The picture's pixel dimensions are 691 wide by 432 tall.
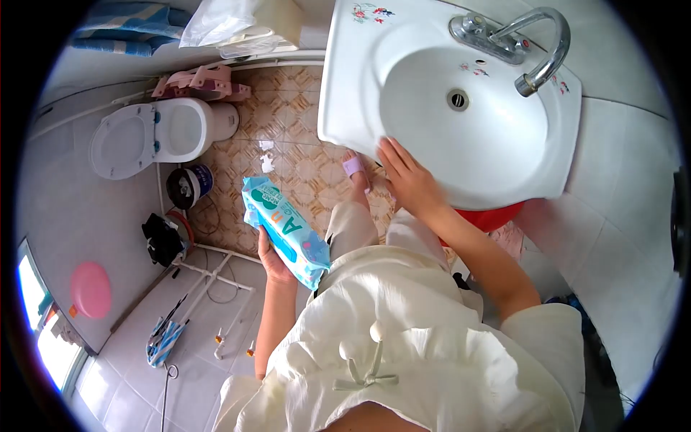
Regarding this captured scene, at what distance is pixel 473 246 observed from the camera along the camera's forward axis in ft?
1.13

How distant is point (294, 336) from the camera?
0.23 meters

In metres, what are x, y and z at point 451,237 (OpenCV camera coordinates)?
(0.181, 0.027, 0.371)

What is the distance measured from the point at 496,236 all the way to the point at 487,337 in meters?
1.45

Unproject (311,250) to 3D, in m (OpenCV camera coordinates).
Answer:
(-0.056, 0.039, 0.302)

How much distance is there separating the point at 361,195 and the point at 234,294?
1.02 meters

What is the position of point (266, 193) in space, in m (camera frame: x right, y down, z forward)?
(-0.126, -0.044, 0.308)

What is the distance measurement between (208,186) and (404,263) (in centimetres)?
139.5

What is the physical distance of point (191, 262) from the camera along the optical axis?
4.394 feet

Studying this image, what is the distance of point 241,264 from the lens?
57.65 inches

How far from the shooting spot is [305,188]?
4.209 ft

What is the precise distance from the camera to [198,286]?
119.8 centimetres

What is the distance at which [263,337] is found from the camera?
351 millimetres

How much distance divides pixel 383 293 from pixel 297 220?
0.496 ft

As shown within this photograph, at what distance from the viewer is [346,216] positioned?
30.37 inches

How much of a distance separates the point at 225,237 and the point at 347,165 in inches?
43.60

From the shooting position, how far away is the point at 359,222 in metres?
0.74
